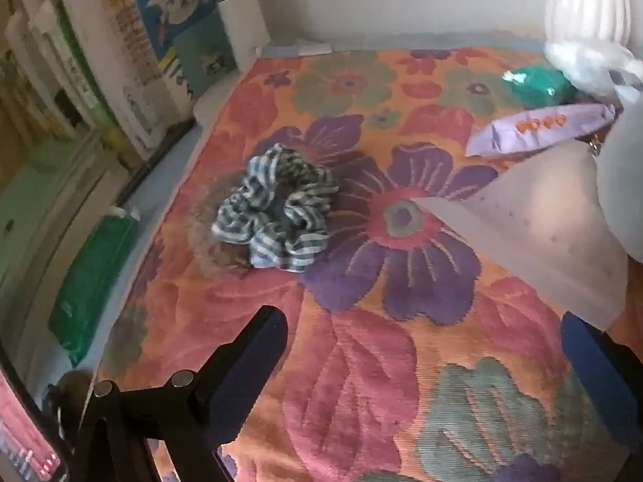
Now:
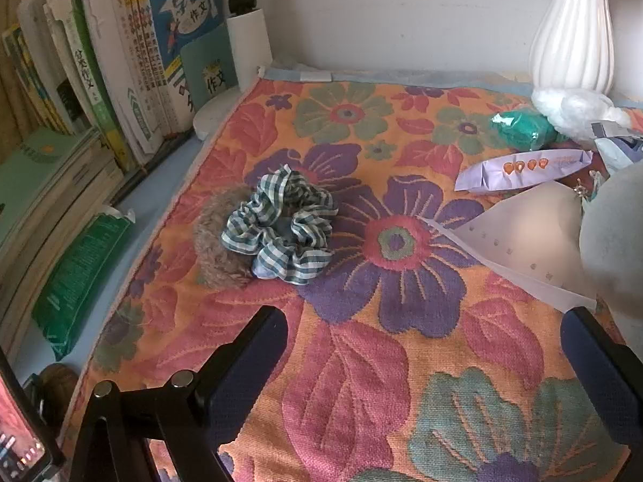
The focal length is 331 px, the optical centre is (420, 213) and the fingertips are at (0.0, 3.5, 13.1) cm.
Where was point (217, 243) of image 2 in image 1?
[209, 234]
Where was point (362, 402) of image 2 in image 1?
[366, 399]
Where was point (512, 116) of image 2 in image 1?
[524, 73]
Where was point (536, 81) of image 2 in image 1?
[549, 36]
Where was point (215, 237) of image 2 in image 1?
[207, 228]
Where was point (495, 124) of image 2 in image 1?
[507, 82]
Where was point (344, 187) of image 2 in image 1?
[346, 161]
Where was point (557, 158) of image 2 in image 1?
[575, 114]
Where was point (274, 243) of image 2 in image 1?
[265, 230]
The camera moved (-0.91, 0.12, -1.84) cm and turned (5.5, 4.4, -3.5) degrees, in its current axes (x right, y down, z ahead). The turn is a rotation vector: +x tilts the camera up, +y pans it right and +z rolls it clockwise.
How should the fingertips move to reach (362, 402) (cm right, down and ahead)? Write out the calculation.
Same point in image 1: (366, 399)
Lens distortion: large, but it has little effect on this depth
Corrected for the turn = (366, 399) rotated by (-5.5, -4.4, 3.5) degrees = (322, 442)
Parallax in x = 322 - 362 = -40 px
Pixels from centre = 322 - 420 = -98 px
Depth = (focal length × move right - pixels from centre × move ahead) / parallax = (331 × (-0.91) - (-98) × (-1.84)) / (-40) = (-301.21 - 180.32) / (-40) = -481.53 / (-40) = 12.0 cm
Right of the camera ≈ -2.4 cm
Down from the camera ≈ 7.8 cm
From the fingertips = (right, down, depth) - fingertips = (-2.4, 7.8, 12.0) - (0.0, 3.5, 13.1) = (-2.4, 4.3, -1.1) cm
Between the fingers? no
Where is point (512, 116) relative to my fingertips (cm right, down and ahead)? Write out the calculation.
Same point in image 1: (524, 73)
Lens distortion: too large to triangulate
Depth ≈ 23.9 cm
Right of the camera ≈ 7.0 cm
Down from the camera ≈ -7.4 cm
From the fingertips = (right, down, depth) - fingertips = (7.0, -7.4, 23.9) - (0.0, 3.5, 13.1) = (7.0, -10.9, 10.8) cm
Between the fingers? no
